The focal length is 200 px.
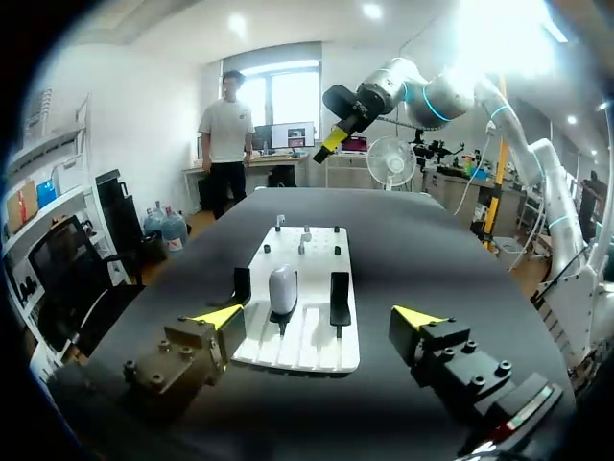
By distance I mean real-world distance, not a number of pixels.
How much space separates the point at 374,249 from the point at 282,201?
365 mm

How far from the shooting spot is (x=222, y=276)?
291 mm

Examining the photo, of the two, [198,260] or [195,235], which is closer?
[198,260]

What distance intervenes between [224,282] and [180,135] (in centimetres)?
296.3

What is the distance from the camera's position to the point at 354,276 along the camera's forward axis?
28.9 centimetres

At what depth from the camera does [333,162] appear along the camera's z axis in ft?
8.40

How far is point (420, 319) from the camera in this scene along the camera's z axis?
0.08 metres

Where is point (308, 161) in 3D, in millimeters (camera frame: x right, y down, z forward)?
(-108, -1031, 2720)

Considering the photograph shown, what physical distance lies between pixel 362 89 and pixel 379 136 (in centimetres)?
257.4

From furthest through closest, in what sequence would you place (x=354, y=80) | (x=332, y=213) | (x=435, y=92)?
(x=354, y=80) > (x=332, y=213) > (x=435, y=92)

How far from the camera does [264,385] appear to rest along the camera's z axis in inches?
5.64

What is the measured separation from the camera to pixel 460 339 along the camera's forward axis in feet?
0.20

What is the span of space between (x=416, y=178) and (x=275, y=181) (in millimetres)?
1576

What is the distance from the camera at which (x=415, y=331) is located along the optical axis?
75mm

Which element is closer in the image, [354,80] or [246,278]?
[246,278]

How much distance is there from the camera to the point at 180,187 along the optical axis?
2347 millimetres

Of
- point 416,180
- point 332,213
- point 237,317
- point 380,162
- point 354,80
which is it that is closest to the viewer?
point 237,317

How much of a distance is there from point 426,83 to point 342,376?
561 mm

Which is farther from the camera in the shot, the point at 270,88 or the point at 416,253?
the point at 270,88

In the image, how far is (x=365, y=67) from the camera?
2.07 meters

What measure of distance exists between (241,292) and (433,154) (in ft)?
6.34

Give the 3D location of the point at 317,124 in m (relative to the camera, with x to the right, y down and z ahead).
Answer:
(0.014, -1.625, 2.657)

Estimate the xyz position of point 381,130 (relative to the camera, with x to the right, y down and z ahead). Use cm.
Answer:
(92.2, -148.3, 248.0)
